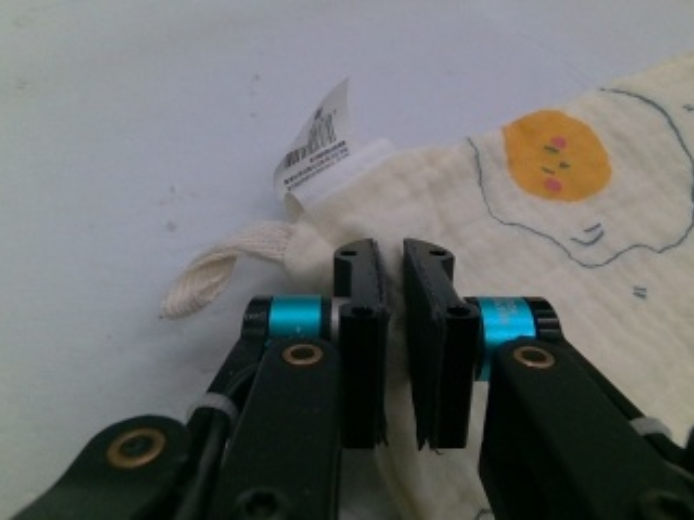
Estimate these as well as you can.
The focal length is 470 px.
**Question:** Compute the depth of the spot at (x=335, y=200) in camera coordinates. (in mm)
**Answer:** about 107 millimetres

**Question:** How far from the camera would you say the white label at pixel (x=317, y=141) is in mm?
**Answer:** about 115 millimetres

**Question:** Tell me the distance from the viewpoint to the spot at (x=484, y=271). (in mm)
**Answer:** about 108 millimetres

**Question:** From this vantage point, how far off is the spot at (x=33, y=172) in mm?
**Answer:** about 127 millimetres

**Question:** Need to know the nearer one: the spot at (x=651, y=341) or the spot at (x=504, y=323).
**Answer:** the spot at (x=504, y=323)

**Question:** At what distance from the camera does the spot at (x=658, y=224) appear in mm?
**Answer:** about 138 millimetres

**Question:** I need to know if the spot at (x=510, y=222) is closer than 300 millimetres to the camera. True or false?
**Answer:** true

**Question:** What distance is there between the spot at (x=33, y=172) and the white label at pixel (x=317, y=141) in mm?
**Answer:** about 79 millimetres

